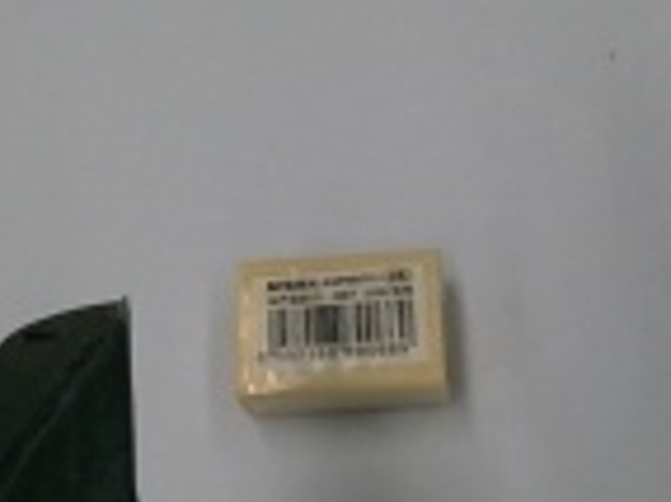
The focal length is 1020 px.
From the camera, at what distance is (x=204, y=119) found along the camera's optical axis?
7.58 inches

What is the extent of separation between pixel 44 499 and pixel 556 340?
10.7 cm

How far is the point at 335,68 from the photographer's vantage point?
19.4 cm

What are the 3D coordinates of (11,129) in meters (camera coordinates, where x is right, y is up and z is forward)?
(-0.062, 0.023, 0.197)

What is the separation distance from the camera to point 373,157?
0.605 ft

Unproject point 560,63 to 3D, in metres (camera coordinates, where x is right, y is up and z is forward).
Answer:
(0.041, 0.034, 0.188)

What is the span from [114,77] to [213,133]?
24 millimetres

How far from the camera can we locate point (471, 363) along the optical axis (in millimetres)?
166

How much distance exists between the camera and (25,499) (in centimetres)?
7.3

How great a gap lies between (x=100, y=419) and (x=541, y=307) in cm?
9.7

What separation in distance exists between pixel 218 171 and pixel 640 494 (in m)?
0.09

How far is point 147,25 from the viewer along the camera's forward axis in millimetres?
203

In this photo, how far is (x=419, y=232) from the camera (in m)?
0.18

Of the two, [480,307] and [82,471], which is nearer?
[82,471]

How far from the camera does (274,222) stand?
181 mm

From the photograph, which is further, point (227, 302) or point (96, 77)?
point (96, 77)

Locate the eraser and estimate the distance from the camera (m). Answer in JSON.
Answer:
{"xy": [340, 335], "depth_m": 0.157}
